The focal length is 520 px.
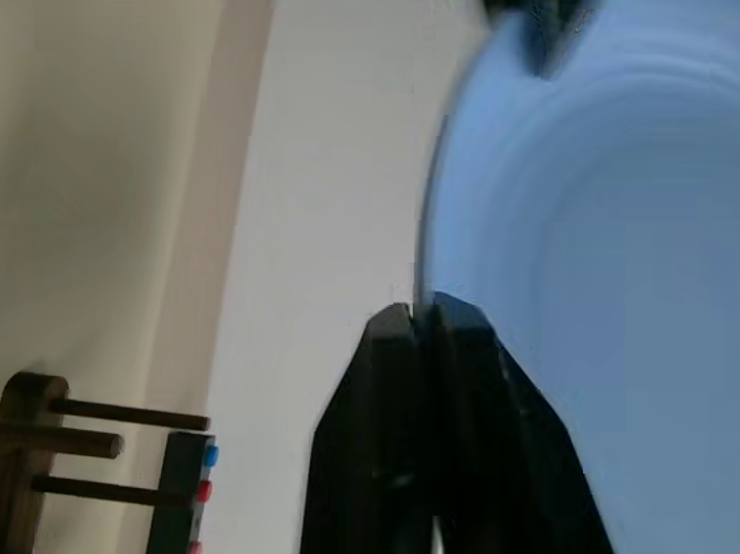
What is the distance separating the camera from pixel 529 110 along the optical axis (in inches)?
5.00

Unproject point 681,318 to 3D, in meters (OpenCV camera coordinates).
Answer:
(0.075, 0.010, 0.126)

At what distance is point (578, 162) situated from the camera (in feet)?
0.437

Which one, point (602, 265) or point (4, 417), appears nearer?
point (602, 265)

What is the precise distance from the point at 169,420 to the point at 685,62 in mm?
263

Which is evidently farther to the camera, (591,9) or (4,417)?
(4,417)

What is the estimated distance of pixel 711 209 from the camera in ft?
0.473

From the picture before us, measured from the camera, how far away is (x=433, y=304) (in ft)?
0.288

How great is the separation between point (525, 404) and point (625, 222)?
8.4 cm

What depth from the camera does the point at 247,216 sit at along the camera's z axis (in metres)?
0.679

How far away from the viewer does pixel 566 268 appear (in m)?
0.121

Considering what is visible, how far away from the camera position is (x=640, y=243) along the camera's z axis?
13.1cm

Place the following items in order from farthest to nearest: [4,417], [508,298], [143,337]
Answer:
[143,337] > [4,417] > [508,298]

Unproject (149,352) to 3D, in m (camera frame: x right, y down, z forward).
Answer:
(-0.186, 0.064, 0.438)

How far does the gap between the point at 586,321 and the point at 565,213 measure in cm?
2.7

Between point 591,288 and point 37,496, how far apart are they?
0.938 feet

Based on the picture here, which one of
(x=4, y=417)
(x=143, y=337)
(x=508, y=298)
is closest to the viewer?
(x=508, y=298)

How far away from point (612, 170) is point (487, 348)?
3.44 inches

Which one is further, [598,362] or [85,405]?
[85,405]

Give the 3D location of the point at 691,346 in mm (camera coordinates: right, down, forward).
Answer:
(77, 17, 124)

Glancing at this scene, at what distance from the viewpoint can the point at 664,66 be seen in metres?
0.149

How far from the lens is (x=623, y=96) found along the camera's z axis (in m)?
0.143

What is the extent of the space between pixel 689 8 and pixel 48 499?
38.8 centimetres
